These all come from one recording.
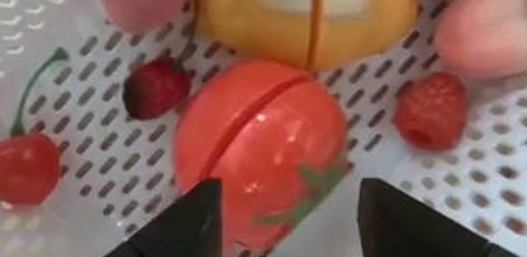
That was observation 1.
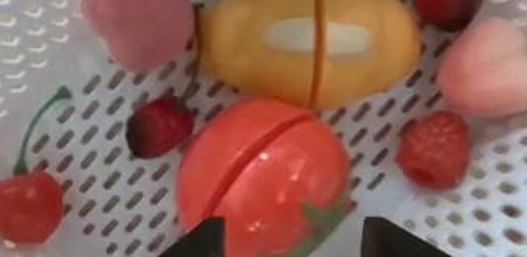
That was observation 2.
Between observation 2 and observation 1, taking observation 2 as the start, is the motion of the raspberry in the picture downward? No
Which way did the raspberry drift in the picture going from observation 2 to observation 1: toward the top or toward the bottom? Toward the top
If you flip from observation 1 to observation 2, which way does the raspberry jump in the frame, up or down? Down
